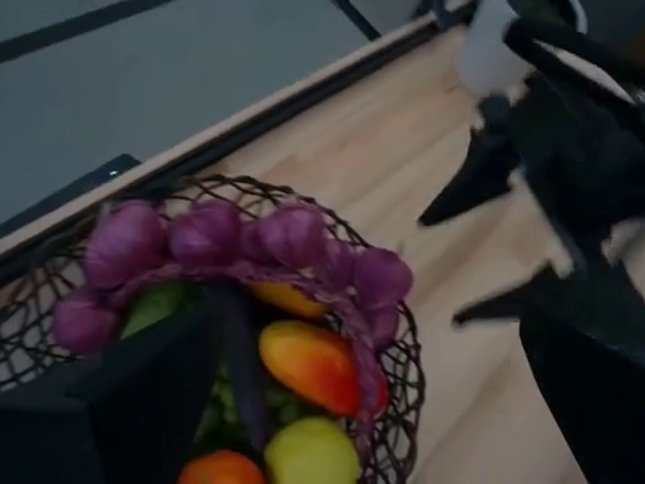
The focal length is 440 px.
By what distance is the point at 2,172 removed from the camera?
1229 millimetres

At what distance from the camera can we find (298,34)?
171.5cm

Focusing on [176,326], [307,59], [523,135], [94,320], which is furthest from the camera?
[307,59]

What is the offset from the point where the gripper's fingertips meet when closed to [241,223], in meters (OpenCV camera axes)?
(-0.072, -0.033, 0.200)

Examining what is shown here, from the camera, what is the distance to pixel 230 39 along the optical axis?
161.2 cm

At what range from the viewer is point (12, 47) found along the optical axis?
1.375 metres

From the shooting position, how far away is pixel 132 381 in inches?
2.66

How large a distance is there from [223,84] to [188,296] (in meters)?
1.337

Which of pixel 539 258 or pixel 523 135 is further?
pixel 539 258

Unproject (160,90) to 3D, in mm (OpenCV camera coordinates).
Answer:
(-531, -497, 1453)

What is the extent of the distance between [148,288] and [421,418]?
299 mm

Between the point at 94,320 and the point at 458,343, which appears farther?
the point at 458,343

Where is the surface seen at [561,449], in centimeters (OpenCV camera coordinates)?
(27.0, 23.5, 47.4)

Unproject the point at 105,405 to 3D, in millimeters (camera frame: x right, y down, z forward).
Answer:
(-30, 23, 61)

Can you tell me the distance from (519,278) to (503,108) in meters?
0.317

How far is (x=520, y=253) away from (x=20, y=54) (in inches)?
61.36

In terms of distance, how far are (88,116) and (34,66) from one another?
0.764 ft

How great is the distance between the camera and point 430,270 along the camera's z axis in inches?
20.22

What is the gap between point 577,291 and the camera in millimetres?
224

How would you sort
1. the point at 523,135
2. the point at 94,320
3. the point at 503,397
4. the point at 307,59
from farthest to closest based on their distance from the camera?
the point at 307,59
the point at 503,397
the point at 94,320
the point at 523,135

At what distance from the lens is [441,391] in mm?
462

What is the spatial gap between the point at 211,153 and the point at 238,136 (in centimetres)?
4.0

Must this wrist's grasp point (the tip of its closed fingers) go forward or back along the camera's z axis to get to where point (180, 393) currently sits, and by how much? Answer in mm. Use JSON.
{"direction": "back", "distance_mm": 26}

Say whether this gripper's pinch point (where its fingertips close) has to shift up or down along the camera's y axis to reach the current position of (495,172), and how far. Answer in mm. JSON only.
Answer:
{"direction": "up", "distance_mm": 68}

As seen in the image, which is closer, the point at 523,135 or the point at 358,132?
the point at 523,135

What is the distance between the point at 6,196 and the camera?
1207 millimetres

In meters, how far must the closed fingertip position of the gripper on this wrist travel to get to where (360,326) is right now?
0.226
